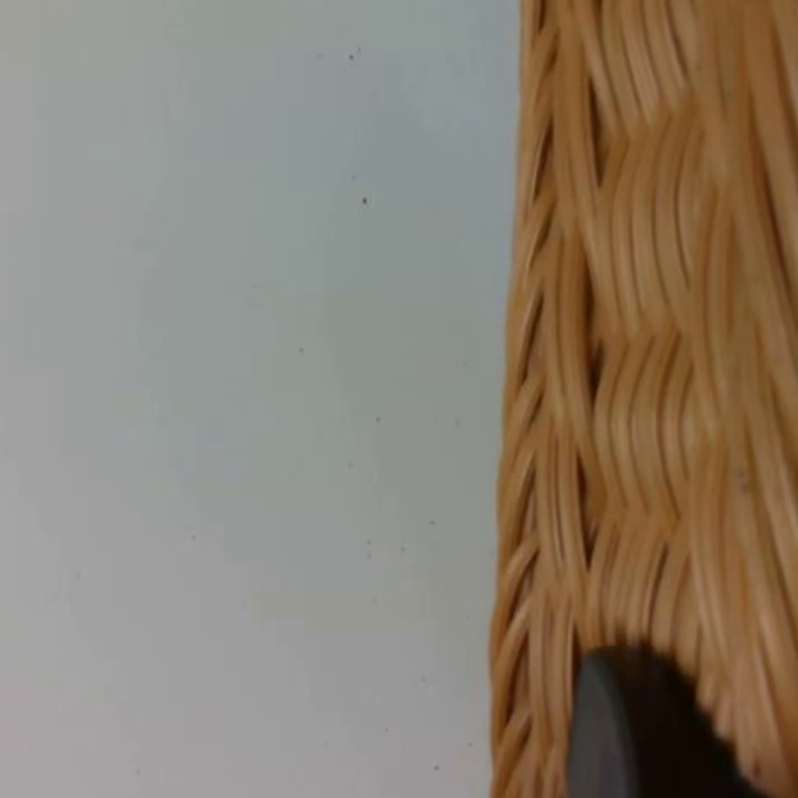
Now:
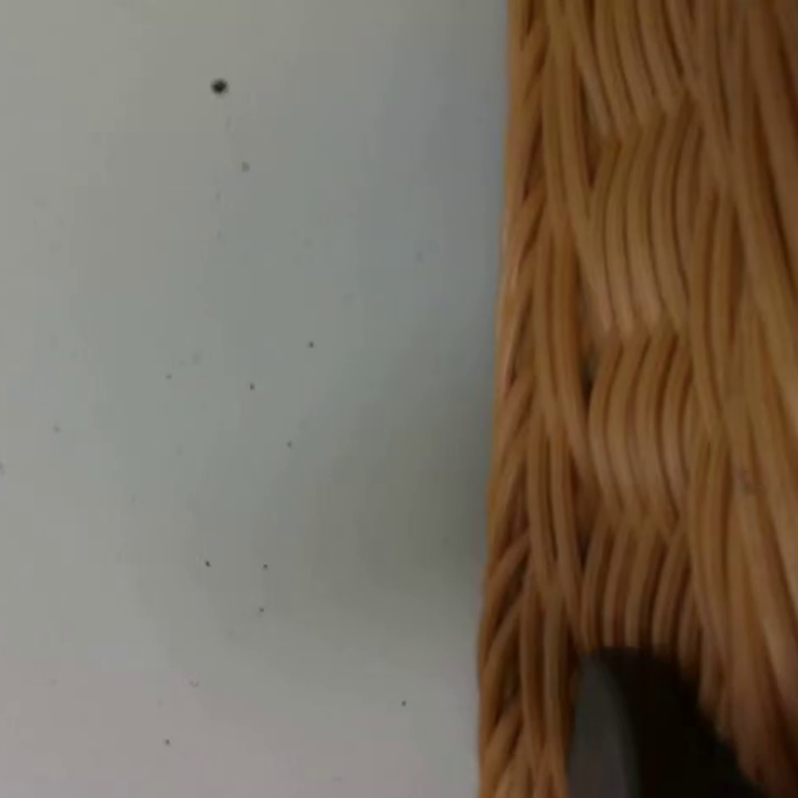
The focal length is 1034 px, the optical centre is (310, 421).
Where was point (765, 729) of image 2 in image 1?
on the gripper
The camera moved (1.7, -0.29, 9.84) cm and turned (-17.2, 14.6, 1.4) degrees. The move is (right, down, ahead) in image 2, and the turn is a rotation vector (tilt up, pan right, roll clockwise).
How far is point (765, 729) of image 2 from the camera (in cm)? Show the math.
Same point in image 1: it moves with the camera, so can't triangulate
Depth by eye ≈ 9.2 cm
